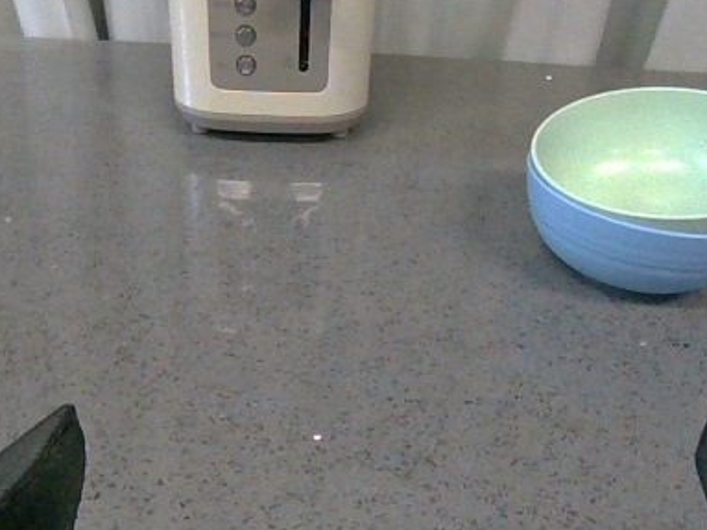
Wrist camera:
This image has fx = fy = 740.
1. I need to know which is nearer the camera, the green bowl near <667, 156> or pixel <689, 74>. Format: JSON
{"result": "green bowl near <667, 156>"}
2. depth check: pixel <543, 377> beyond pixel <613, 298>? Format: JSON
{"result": false}
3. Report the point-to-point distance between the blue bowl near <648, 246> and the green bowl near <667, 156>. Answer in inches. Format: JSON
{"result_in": 4.9}
